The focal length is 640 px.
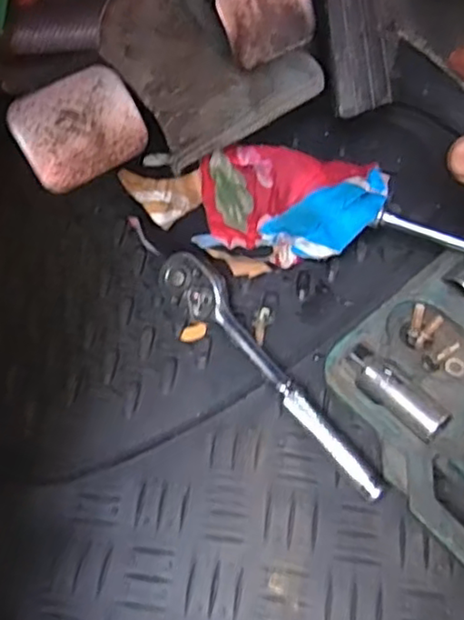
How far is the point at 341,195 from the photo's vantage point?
0.397m

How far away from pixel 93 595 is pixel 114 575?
1.3 cm

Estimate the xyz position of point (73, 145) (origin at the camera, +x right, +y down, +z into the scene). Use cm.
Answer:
(-7.8, -8.1, 31.5)

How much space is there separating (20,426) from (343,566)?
7.79 inches

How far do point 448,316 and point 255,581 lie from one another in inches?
7.04

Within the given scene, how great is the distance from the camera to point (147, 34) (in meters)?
0.368

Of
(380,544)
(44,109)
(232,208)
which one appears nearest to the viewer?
(44,109)

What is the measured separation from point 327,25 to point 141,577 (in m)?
0.342

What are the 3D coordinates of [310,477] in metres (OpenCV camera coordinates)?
(0.043, 0.091, 0.361)

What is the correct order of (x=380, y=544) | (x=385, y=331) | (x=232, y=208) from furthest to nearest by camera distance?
(x=232, y=208), (x=385, y=331), (x=380, y=544)

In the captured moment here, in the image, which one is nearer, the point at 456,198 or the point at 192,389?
the point at 192,389

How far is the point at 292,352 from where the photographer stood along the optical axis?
410mm

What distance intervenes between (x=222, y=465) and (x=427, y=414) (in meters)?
0.117

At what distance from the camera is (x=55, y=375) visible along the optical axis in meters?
0.410

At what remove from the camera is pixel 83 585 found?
0.348m

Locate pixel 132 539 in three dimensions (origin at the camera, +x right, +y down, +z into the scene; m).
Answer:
(-0.052, 0.119, 0.359)

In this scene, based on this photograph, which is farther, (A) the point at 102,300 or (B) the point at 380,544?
(A) the point at 102,300

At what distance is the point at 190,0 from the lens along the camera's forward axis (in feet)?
1.246

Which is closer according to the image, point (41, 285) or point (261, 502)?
point (261, 502)

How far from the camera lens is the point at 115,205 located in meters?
0.458

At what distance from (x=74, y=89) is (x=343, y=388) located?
0.211 metres

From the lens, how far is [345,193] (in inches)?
15.68

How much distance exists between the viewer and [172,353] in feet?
1.370
